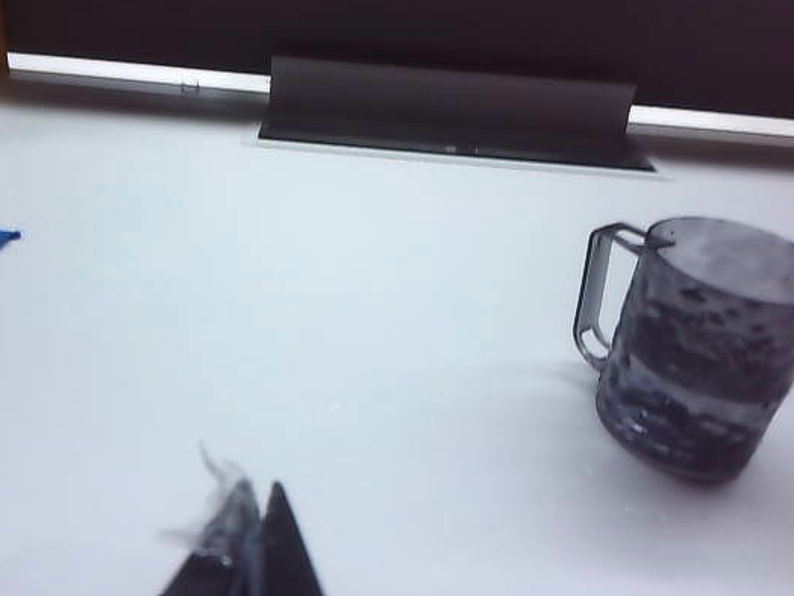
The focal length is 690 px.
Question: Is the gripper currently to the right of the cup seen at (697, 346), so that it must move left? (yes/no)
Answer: No

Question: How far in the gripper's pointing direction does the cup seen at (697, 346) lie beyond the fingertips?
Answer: 6.5 inches

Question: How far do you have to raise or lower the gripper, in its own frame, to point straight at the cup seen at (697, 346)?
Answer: Down: 3.9 inches

